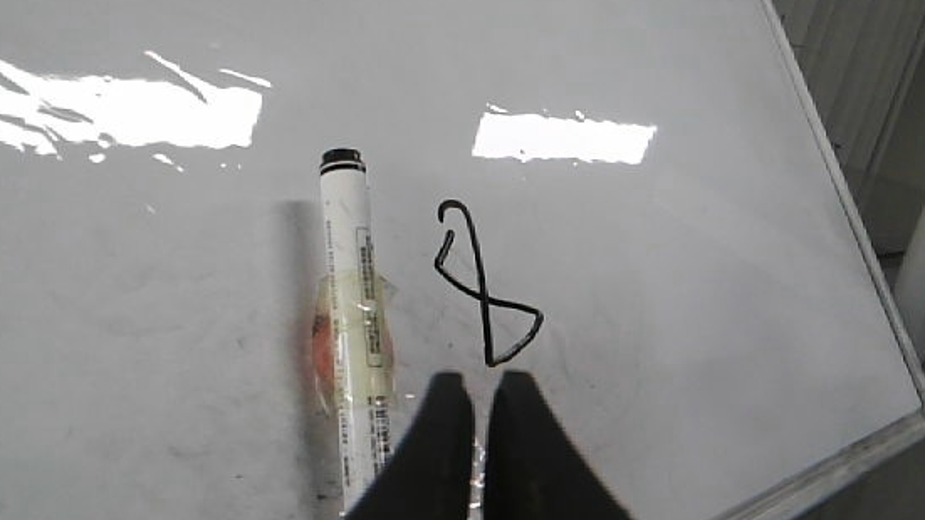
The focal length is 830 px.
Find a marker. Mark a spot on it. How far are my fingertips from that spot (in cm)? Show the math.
Where the fingertips would meet: pixel (483, 431), depth ≈ 11.6 cm
Marker: pixel (360, 356), depth ≈ 25.7 cm
Forward = object depth − fingertip depth = 25.7 − 11.6 = 14.1 cm
Right of the fingertips ≈ -3.9 cm
Down from the fingertips ≈ 1.7 cm
Distance = √(forward² + right² + down²) = √(14.1² + (-3.9)² + 1.7²) = 14.7 cm
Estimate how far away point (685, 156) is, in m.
0.478
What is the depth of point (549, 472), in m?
0.086
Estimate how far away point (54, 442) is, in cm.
20.3
